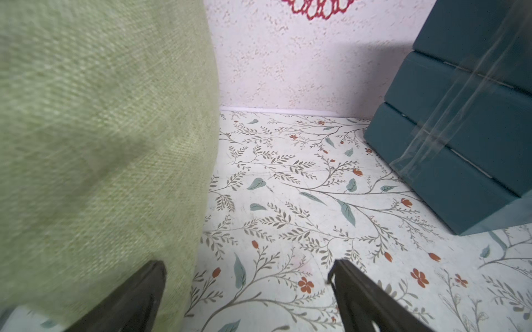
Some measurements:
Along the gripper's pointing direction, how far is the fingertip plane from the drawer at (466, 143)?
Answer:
The drawer at (466, 143): 15.0 cm.
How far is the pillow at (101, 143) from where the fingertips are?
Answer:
Around 8.7 cm to the pillow at (101, 143).
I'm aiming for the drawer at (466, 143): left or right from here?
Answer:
My answer: right.
